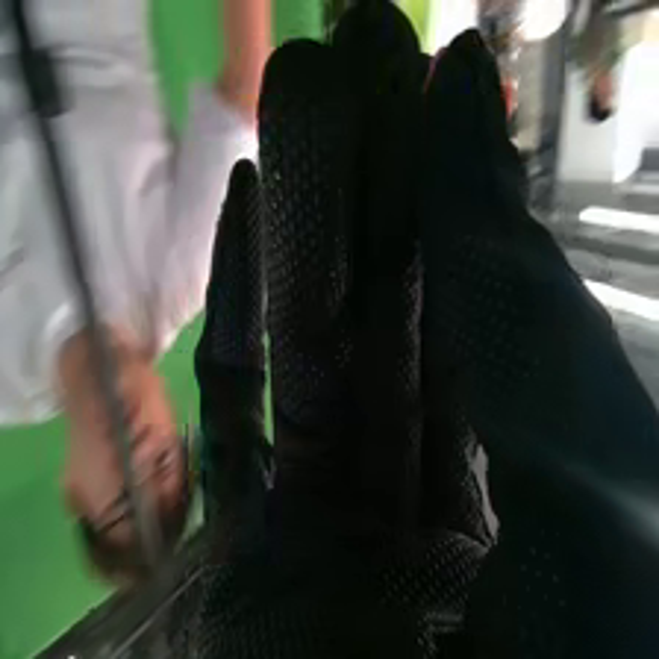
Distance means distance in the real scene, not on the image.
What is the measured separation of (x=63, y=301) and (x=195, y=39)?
0.644 metres

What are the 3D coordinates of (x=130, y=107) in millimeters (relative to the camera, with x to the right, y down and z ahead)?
(-336, -206, 548)

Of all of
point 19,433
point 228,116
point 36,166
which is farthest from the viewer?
point 19,433

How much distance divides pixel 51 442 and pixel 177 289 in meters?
0.851

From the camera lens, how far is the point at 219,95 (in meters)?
0.595

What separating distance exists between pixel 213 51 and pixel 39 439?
91.3cm

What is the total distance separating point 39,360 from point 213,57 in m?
0.705

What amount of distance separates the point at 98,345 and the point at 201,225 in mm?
304

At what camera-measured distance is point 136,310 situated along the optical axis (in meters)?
0.594

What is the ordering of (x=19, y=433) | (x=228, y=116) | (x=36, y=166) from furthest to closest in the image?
1. (x=19, y=433)
2. (x=228, y=116)
3. (x=36, y=166)

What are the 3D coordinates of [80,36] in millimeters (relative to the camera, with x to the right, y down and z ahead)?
(-386, -250, 504)

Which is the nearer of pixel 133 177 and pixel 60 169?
pixel 60 169

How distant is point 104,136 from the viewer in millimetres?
526

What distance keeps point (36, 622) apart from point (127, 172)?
3.740 ft

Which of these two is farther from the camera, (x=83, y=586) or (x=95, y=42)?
(x=83, y=586)

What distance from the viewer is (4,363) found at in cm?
49.0

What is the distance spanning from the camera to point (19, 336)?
0.491m

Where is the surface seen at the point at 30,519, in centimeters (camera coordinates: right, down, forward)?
(-100.5, 36.0, 109.8)

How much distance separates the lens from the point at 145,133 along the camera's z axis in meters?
0.567

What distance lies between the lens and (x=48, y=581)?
1143mm

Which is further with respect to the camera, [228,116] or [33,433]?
[33,433]

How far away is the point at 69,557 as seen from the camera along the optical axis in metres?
1.173

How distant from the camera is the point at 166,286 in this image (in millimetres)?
617
